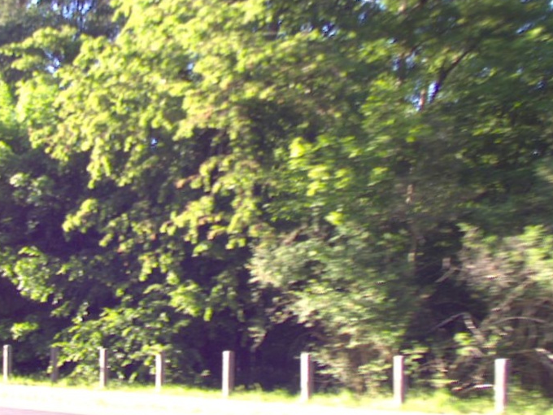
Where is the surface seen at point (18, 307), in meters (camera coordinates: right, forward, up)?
(-6.95, 21.13, -2.58)

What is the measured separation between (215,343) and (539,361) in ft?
26.4

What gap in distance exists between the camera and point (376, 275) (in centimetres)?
1573

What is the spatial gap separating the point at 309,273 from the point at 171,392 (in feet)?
12.7

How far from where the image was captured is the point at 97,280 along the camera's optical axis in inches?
741

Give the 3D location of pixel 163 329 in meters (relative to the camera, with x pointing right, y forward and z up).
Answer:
(-2.45, 17.68, -2.59)

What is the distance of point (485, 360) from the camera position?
15.8 meters

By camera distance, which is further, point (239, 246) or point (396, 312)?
point (239, 246)

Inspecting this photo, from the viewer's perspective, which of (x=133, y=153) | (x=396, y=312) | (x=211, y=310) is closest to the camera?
(x=396, y=312)

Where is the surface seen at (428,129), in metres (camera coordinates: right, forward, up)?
(2.53, 15.32, 1.27)

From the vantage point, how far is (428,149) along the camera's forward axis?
17.0 m

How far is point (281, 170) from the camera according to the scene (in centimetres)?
1796

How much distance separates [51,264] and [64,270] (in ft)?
5.16

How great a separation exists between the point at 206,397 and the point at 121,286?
147 inches

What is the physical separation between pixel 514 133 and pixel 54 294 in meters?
10.7

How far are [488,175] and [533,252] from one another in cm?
316

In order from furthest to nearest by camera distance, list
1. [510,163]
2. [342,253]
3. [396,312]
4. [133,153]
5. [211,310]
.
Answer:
[133,153], [510,163], [211,310], [342,253], [396,312]

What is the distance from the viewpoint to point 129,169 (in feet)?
65.5

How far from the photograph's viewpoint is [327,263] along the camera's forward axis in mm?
15751

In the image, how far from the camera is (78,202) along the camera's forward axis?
786 inches

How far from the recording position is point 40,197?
65.1 feet

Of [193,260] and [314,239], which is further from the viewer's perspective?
[193,260]

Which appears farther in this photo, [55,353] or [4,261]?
[4,261]
